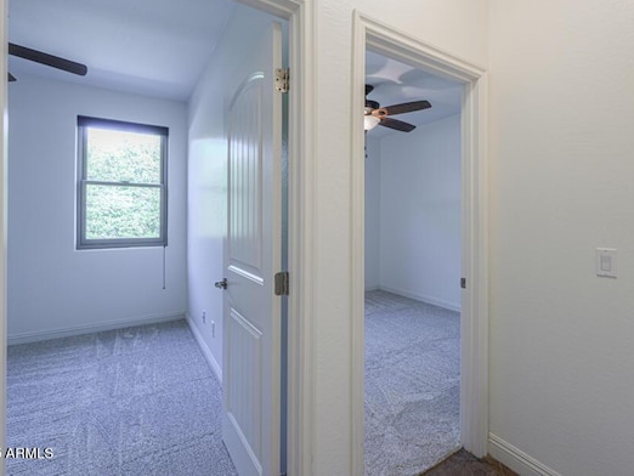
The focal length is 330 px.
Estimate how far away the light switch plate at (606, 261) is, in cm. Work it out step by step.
Opposite edges: (606, 248), (606, 277)
Real size ≈ 12.6 cm
Apparent size = 277 - 248 = 29 px
Depth = focal length * real size / apparent size = 330 * 12.6 / 29 = 143.4 cm
